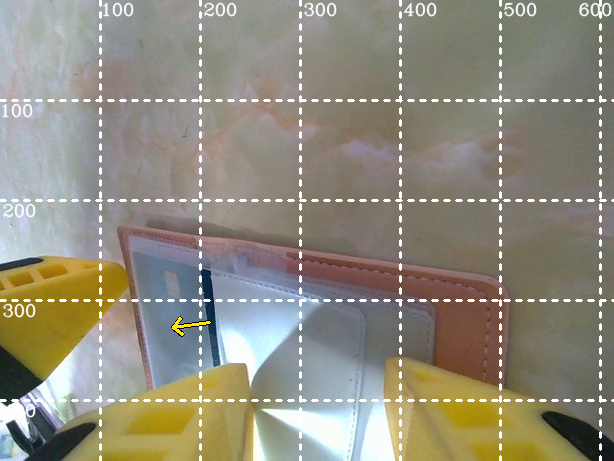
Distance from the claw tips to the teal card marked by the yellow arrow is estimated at 9.1 cm.
